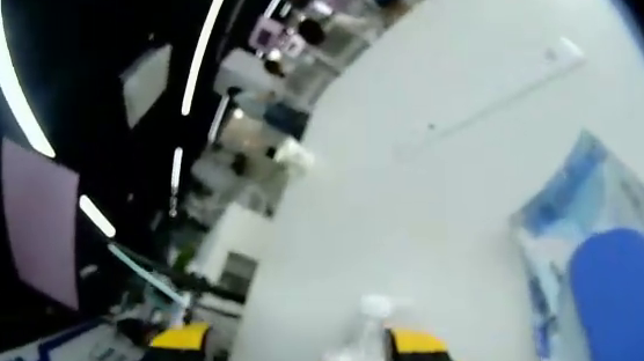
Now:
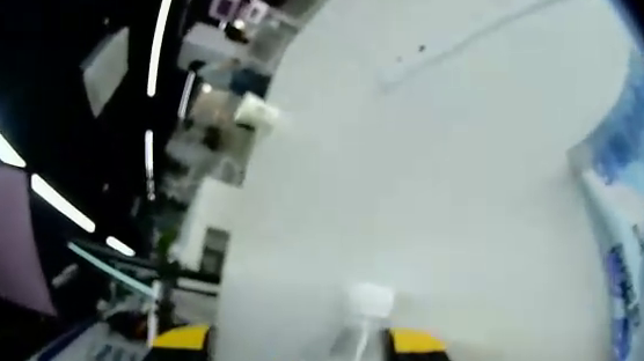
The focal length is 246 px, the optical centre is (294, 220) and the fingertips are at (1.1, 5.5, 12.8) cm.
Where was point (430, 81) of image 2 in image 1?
[436, 153]
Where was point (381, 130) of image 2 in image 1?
[395, 190]
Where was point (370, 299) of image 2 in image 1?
[373, 308]
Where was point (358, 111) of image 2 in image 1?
[380, 172]
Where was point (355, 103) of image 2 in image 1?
[378, 164]
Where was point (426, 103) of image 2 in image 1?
[431, 171]
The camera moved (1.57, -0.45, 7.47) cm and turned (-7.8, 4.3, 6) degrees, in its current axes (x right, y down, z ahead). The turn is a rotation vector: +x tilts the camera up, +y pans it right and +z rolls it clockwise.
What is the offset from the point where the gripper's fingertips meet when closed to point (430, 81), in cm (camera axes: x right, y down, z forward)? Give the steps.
Match in image 1: (436, 153)
Lens distortion: too large to triangulate
Depth ~ 16.3 cm
Right of the camera ~ 11.7 cm
Down from the camera ~ -12.0 cm
Offset = (right, down, depth) - fingertips = (11.7, -12.0, 16.3) - (1.1, 5.5, 12.8) = (10.6, -17.5, 3.5) cm
Between the fingers? no
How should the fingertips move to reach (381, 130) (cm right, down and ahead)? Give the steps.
Match in image 1: (395, 190)
Lens distortion: too large to triangulate
Depth ~ 20.8 cm
Right of the camera ~ 8.1 cm
Down from the camera ~ -8.5 cm
Offset = (right, down, depth) - fingertips = (8.1, -8.5, 20.8) - (1.1, 5.5, 12.8) = (7.0, -14.0, 8.0) cm
Between the fingers? no
